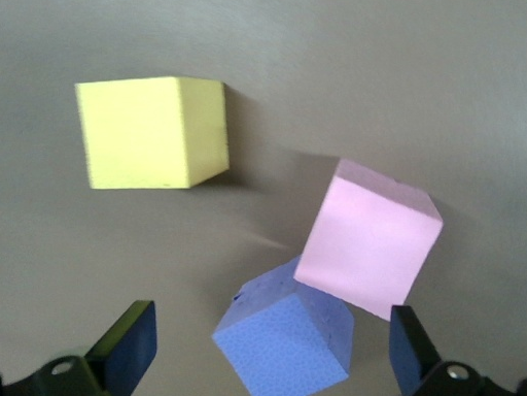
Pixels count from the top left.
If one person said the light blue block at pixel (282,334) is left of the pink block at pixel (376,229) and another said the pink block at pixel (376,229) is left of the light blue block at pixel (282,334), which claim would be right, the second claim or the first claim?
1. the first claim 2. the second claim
1.
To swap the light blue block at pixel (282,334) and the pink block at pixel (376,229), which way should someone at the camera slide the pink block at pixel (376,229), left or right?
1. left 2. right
1.
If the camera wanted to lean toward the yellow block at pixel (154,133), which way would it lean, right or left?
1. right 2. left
2.
